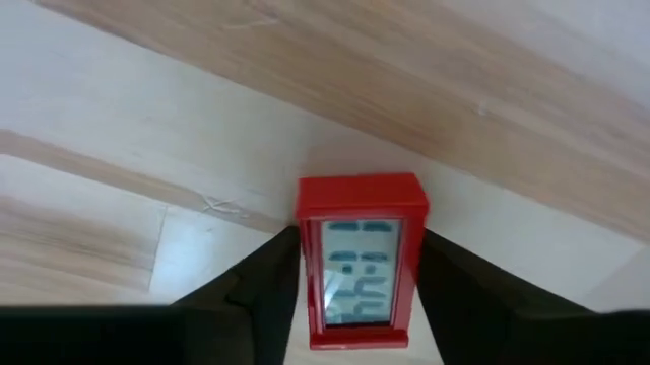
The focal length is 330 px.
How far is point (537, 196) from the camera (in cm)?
9.1
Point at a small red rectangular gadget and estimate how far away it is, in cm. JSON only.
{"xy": [360, 212], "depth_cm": 7.2}
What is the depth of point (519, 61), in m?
0.07
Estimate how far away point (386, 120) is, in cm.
7.9
